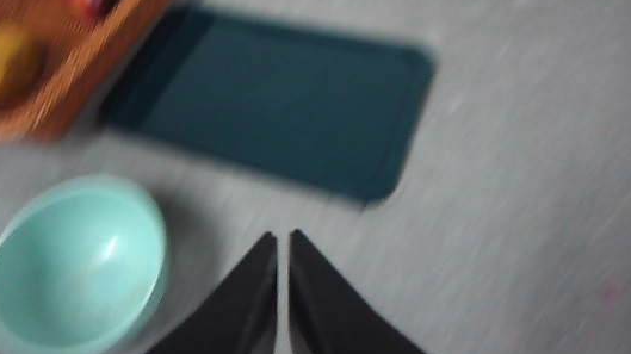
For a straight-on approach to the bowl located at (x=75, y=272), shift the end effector 15.2 cm left and 17.8 cm down.
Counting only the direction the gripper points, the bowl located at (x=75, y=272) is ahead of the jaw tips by 22.8 cm.
